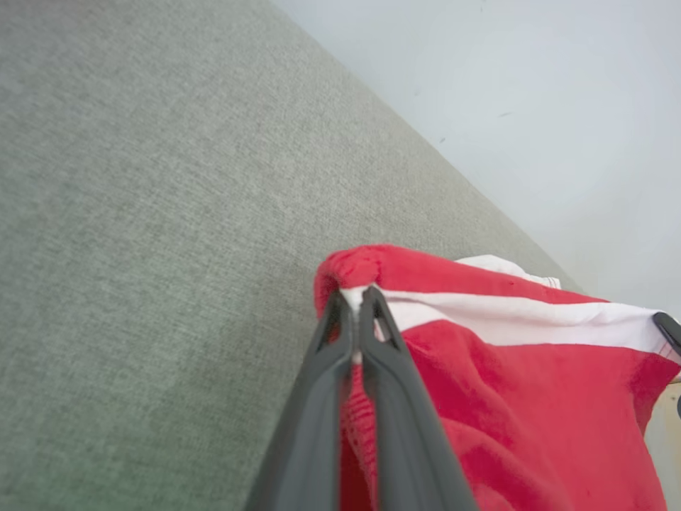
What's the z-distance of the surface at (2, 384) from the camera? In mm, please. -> 80
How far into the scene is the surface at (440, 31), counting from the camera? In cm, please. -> 44.2
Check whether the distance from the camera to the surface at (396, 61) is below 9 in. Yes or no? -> no
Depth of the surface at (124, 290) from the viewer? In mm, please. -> 102
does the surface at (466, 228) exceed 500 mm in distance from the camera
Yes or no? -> no
